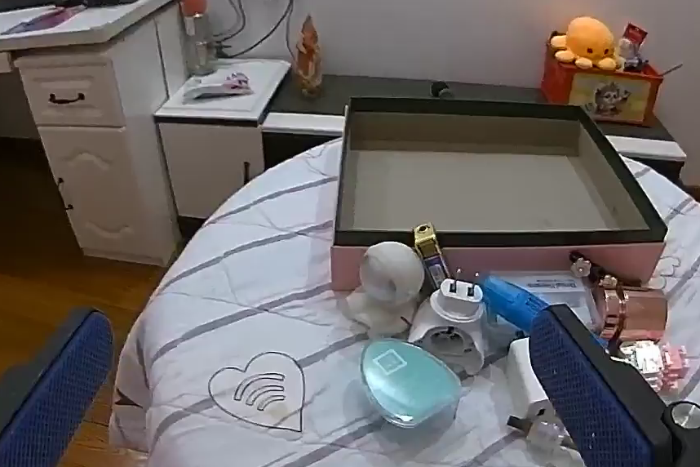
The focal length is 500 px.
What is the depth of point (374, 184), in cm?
50.9
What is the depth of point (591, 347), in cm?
8.5
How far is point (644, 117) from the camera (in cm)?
124.1
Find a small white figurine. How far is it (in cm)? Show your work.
Position in the image: (390, 265)
Opposite edges: (360, 279), (414, 300)
Apparent span = sqrt((414 - 360)**2 + (300 - 279)**2) = 58 px
Physical span ~ 4.1 cm
Distance = focal length * physical span / apparent span = 500 * 4.1 / 58 = 35.3 cm
